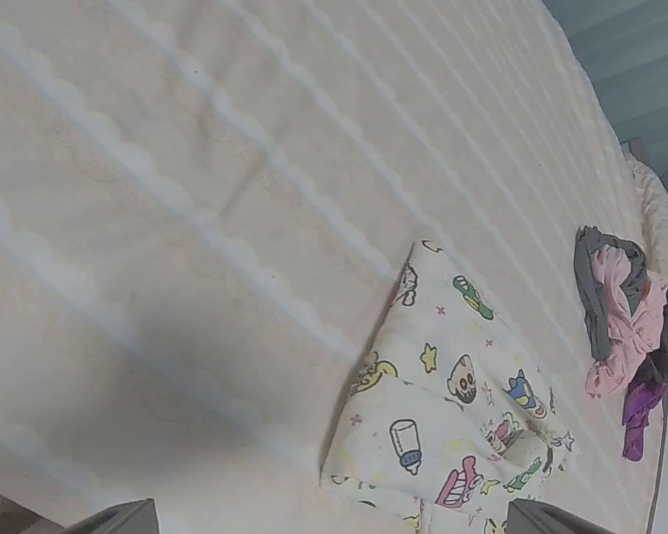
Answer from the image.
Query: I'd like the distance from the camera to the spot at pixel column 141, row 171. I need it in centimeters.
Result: The spot at pixel column 141, row 171 sits about 20.4 cm away.
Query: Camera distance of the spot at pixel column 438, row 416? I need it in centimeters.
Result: About 24.4 cm from the camera.
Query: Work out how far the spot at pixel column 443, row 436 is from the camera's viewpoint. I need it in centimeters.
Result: About 24.3 cm from the camera.
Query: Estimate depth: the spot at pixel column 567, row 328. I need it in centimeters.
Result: 51.8 cm.
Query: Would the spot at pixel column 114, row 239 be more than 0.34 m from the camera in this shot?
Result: no
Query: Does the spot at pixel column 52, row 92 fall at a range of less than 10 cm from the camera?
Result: no
